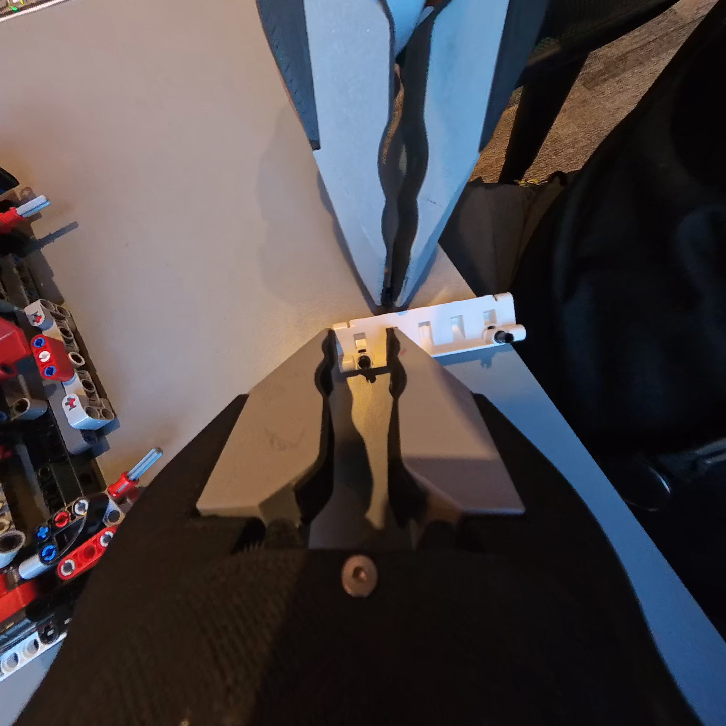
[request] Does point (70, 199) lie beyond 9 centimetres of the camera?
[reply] Yes.
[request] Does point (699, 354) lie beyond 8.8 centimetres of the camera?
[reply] Yes.
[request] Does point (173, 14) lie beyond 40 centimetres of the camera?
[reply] No.
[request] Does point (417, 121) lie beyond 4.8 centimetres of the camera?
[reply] Yes.
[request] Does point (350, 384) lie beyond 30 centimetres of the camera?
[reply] No.
